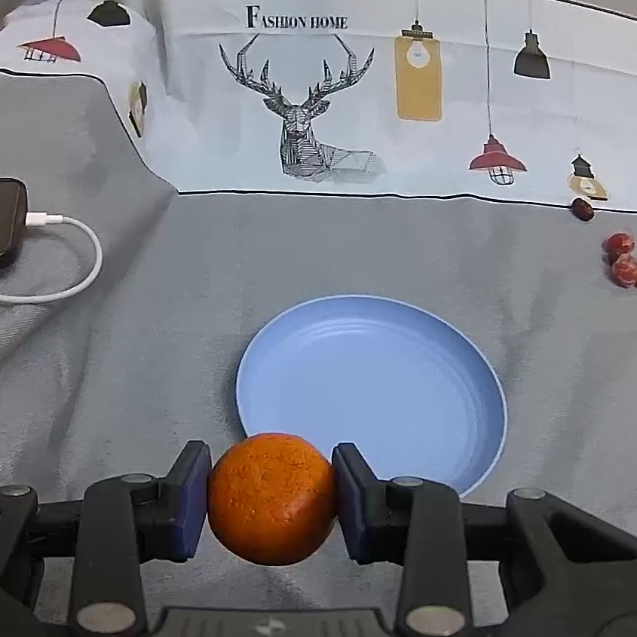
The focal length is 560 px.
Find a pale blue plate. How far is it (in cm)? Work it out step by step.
Position in the image: (375, 372)
Edge pixels: (249, 343), (506, 427)
Size in the image = sqrt((506 - 249)^2 + (427 - 343)^2) = 270 px
Real size: about 20.5 cm
Distance from the camera = focal length * real size / size in the image = 560 * 20.5 / 270 = 42.5 cm
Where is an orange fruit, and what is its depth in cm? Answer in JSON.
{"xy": [271, 494], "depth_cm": 12.7}
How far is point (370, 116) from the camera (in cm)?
67.3
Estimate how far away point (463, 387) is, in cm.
42.8
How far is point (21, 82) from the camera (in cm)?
44.3
